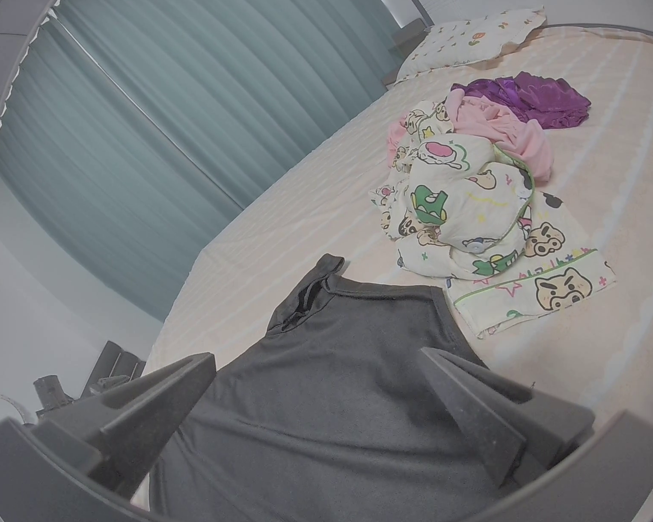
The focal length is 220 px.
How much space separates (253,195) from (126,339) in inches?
73.28

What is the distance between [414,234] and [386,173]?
25.2cm

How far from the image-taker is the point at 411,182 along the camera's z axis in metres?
0.214

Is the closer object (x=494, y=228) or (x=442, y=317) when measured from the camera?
(x=494, y=228)

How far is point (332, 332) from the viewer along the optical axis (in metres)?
0.267

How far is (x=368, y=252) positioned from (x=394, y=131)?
24.8 cm

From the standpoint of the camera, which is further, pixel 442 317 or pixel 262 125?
pixel 262 125

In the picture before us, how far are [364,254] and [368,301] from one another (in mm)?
90

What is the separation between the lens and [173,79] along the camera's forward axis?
92.6 centimetres

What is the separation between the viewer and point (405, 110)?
2.033 feet

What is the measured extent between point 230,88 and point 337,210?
128.6 centimetres

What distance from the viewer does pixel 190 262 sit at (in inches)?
67.42

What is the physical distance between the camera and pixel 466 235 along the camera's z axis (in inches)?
6.80

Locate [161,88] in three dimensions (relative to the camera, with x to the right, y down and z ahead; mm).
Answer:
(-1046, -1094, 933)

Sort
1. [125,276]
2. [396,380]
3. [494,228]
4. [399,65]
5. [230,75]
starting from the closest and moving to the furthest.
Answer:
[494,228], [396,380], [230,75], [399,65], [125,276]

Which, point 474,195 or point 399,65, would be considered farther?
point 399,65

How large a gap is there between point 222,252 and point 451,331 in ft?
2.994

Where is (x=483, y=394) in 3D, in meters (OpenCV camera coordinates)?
(0.050, 0.042, 0.056)

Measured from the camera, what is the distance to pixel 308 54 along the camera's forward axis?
104.1 centimetres

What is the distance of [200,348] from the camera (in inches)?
18.27

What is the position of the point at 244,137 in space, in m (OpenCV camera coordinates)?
(-0.529, -0.809, 1.264)

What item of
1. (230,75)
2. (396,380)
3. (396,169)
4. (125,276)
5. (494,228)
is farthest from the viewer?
(125,276)

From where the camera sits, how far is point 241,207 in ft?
5.011
